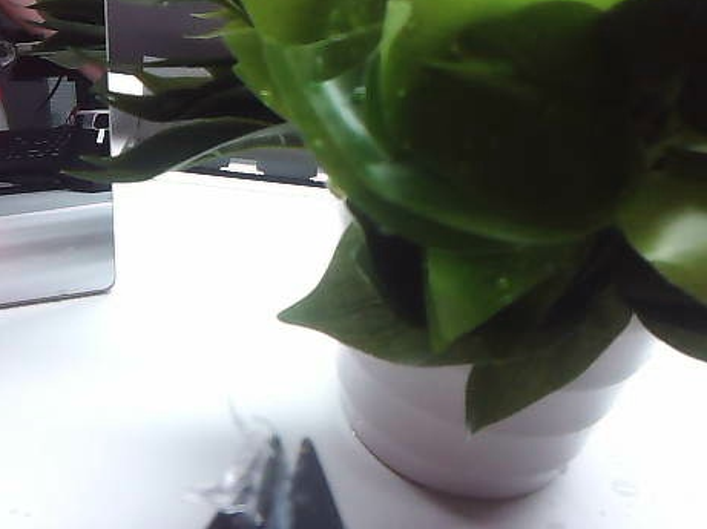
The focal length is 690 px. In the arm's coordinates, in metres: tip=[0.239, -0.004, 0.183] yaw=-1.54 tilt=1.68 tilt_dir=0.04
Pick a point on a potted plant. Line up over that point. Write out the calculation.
Potted plant: at (509, 94)
Where the gripper would land: below the picture
Error right in the picture: about 0.035 m
Error up in the picture: about 0.056 m
Picture right, in the arm's axes = (cos(yaw), sin(yaw)) = (cos(-1.54), sin(-1.54)) = (0.031, -1.000)
Picture up, in the arm's axes = (-sin(yaw), cos(yaw)) = (1.000, 0.031)
Move = error right * picture right + error up * picture up = 0.035 * (0.031, -1.000) + 0.056 * (1.000, 0.031) = (0.057, -0.033) m
Target = tip + move = (0.239, -0.004) + (0.057, -0.033) = (0.296, -0.037) m
Distance to move = sqrt(0.057^2 + (-0.033)^2) = 0.066 m
Already lined up (within 0.02 m)? 0.066 >= 0.02, so no
